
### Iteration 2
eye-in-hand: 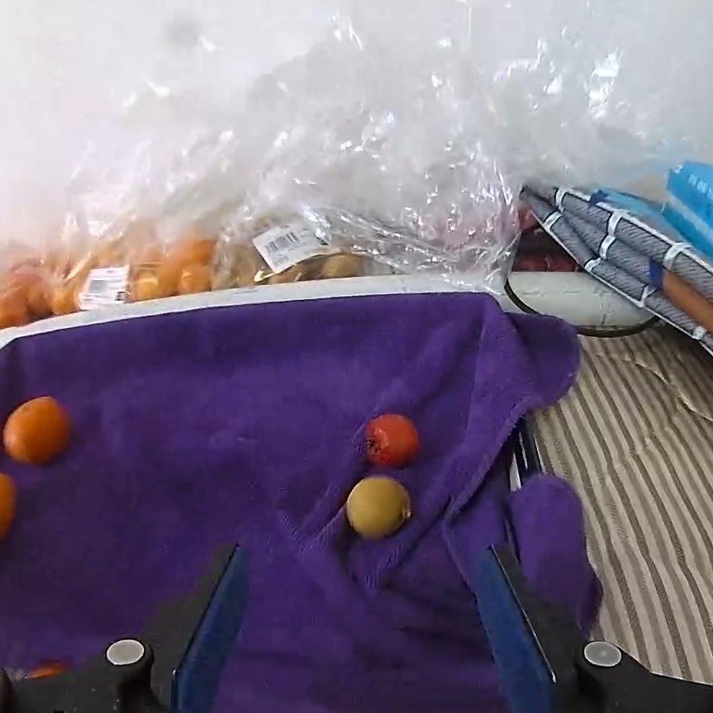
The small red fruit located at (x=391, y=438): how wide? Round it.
2 cm

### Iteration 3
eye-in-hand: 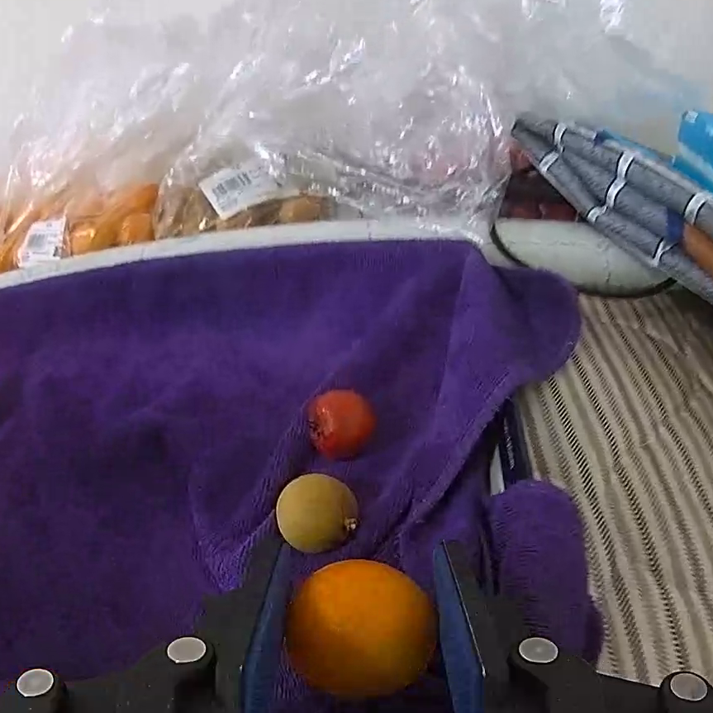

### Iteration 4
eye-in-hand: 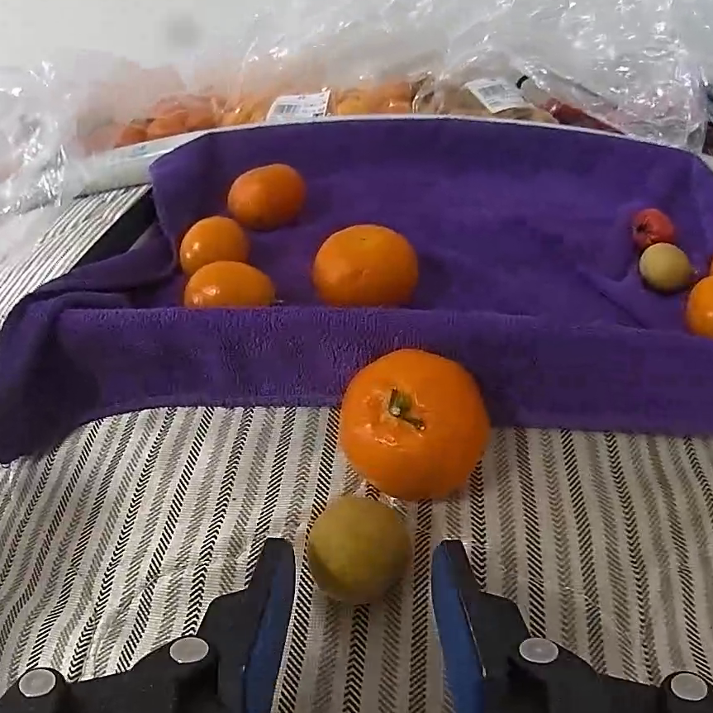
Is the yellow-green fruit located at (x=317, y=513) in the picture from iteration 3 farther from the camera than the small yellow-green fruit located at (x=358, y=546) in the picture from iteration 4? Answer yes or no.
yes
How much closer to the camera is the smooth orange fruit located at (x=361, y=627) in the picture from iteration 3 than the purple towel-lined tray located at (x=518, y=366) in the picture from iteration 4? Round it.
4 cm
